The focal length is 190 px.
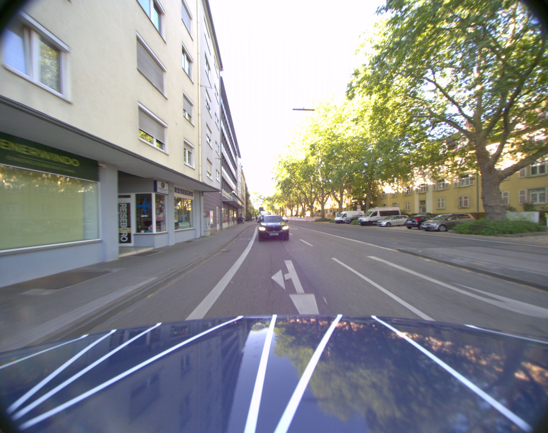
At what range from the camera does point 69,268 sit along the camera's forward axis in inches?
204

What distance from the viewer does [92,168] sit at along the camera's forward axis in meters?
5.85

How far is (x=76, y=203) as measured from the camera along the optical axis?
5909 mm

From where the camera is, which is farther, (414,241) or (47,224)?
(414,241)

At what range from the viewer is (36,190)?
4965mm

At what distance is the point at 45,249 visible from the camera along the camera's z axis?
203 inches

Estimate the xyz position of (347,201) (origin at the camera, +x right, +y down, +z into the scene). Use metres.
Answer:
(22.96, -5.41, 60.69)

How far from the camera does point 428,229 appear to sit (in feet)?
57.1

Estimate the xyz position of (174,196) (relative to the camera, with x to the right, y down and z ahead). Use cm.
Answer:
(-530, -119, 1016)

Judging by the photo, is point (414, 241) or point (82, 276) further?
point (414, 241)

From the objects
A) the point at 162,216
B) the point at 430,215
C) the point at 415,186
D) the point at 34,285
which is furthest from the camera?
the point at 415,186

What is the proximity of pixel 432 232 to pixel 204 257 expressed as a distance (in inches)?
757

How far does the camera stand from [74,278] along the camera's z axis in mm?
4971

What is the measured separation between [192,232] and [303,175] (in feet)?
102

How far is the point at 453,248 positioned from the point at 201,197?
13.9 meters

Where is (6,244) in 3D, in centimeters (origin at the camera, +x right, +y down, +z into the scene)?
(-614, 60, 440)

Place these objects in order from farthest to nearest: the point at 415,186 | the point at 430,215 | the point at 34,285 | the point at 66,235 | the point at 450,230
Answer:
the point at 415,186 → the point at 430,215 → the point at 450,230 → the point at 66,235 → the point at 34,285

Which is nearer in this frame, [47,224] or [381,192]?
[47,224]

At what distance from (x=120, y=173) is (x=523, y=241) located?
2087cm

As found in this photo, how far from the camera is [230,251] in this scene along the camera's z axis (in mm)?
9750

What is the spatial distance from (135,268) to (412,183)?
142 feet

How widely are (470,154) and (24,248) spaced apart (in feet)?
109

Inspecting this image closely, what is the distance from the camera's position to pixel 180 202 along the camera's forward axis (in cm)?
1291
